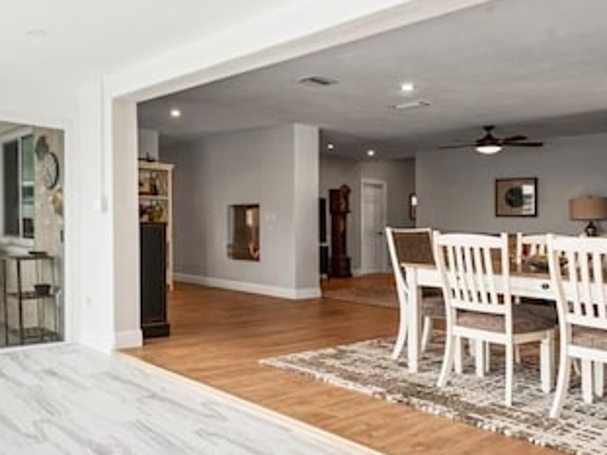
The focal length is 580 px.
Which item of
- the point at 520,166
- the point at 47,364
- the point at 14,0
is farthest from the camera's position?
the point at 520,166

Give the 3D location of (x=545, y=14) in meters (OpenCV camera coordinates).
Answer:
(1.50, -1.38, 4.06)

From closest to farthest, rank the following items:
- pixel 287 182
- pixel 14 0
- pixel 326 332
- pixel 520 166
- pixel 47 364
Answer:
pixel 14 0 < pixel 47 364 < pixel 326 332 < pixel 287 182 < pixel 520 166

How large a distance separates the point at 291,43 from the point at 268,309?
14.5 ft

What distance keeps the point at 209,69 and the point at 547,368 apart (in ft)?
9.81

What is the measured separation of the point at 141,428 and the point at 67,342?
235 cm

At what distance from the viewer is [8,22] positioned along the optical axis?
338cm

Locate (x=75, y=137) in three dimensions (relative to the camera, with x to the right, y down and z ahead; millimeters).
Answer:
(-2195, -862, 5234)

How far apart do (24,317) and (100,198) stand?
4.31 ft

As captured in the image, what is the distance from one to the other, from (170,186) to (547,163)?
20.4 feet

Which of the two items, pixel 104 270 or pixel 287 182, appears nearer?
pixel 104 270

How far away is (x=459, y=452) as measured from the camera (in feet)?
10.3

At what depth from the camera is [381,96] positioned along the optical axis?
6475mm

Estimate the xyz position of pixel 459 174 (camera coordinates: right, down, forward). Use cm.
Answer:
(269, -99, 1129)

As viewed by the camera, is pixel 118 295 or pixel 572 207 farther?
pixel 572 207

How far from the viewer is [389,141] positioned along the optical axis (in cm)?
1011

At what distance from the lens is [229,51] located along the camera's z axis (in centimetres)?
382

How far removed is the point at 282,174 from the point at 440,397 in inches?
198

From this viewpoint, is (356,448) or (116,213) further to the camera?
(116,213)

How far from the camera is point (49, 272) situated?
5140 millimetres

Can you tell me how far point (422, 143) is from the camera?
34.6ft

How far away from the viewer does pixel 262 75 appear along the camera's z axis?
17.5 ft

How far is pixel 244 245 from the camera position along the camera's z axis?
29.9 feet
